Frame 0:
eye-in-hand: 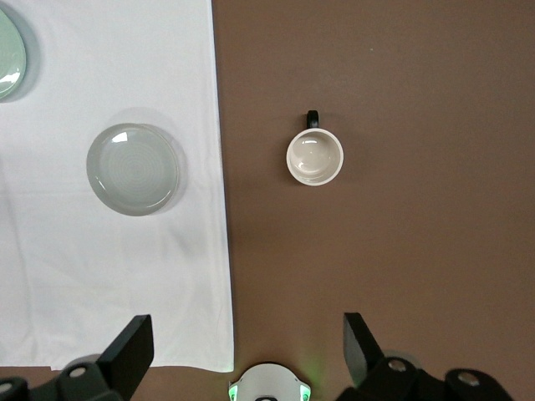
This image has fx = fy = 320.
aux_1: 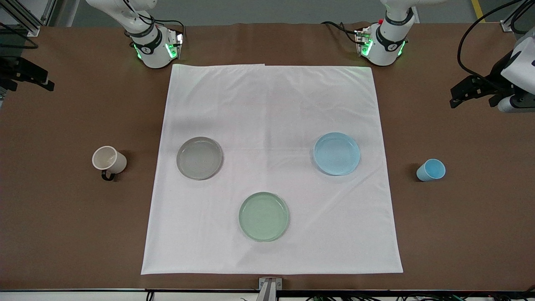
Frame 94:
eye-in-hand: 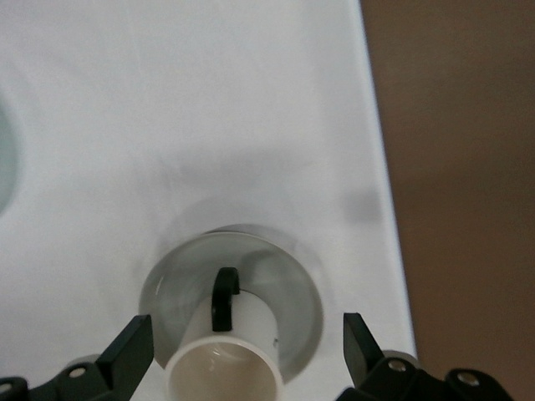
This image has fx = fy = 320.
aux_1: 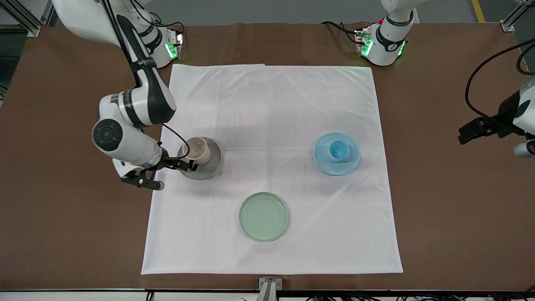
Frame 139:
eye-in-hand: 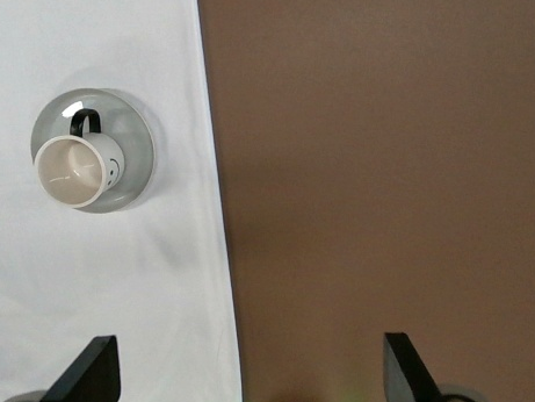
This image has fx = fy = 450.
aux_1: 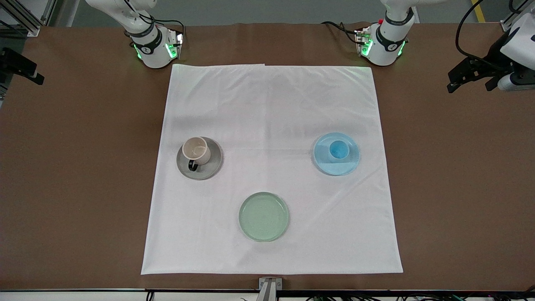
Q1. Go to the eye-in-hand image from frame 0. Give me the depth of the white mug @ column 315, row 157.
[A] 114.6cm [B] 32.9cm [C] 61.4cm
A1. C

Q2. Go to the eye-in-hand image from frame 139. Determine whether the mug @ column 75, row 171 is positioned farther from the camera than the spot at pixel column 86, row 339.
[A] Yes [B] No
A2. B

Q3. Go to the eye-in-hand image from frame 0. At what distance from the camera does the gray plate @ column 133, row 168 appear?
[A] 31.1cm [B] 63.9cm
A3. B

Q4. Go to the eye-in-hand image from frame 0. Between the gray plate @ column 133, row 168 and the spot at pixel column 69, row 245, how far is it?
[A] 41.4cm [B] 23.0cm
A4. B

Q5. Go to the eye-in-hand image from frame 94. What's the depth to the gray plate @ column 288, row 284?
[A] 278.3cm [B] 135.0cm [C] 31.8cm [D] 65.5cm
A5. C

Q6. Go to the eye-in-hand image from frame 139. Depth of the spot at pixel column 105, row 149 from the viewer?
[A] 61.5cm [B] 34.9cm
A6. A

